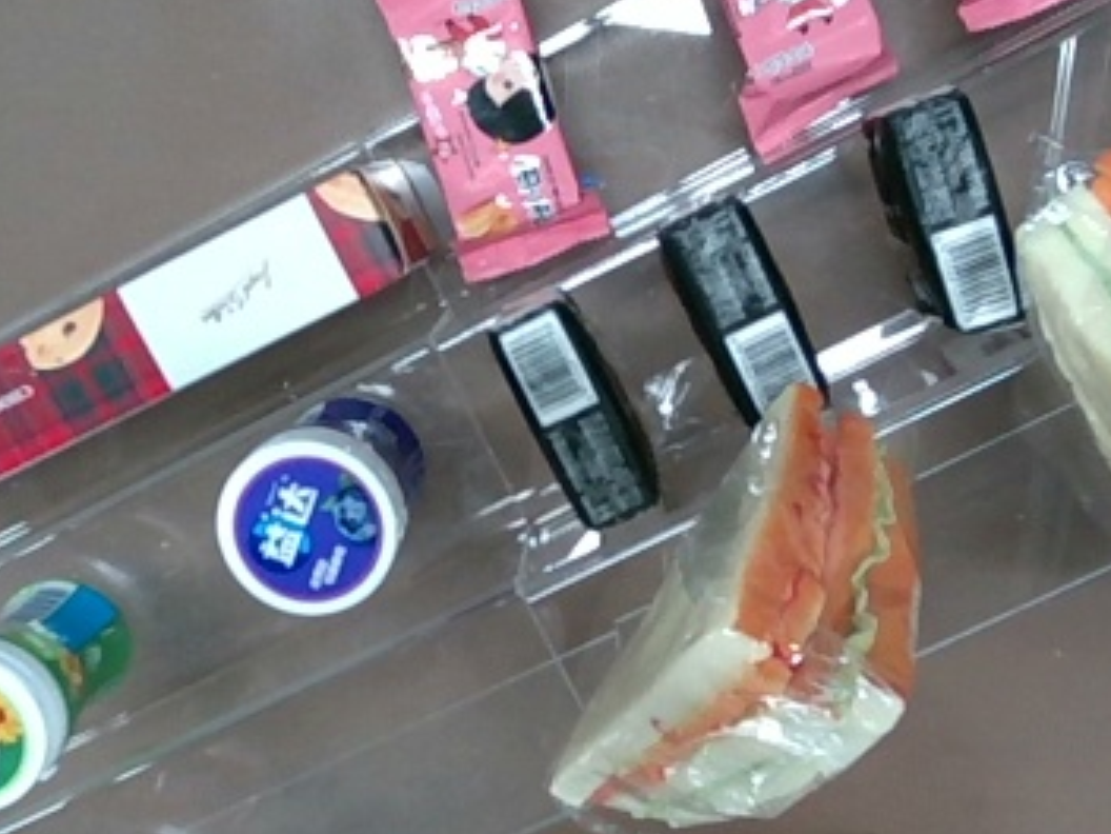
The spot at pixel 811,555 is 22.0cm above the table.
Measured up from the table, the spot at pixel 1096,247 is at 17.4cm.
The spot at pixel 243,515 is 16.2cm above the table.
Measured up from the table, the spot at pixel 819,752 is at 24.6cm.
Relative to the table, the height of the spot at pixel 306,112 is 0.0cm.
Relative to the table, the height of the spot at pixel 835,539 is 20.9cm.
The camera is 52.0cm above the table.
